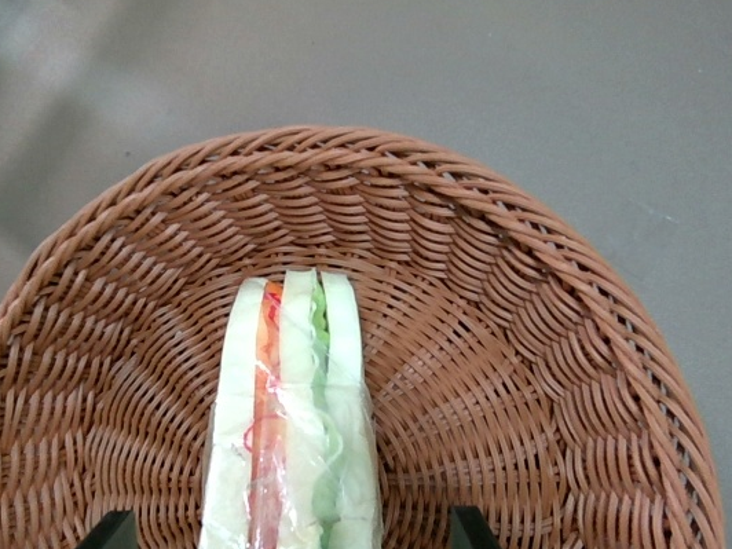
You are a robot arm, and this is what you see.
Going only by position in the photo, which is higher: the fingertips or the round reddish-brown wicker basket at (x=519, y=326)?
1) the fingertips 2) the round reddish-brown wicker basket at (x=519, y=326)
2

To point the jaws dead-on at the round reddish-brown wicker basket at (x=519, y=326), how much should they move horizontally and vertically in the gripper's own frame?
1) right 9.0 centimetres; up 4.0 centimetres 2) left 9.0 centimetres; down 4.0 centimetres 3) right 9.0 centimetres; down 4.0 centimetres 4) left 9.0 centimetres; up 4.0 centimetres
1

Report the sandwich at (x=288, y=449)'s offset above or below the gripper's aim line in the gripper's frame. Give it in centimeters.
Up 1.4 centimetres.

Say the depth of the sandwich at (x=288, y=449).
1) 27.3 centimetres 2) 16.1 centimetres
2

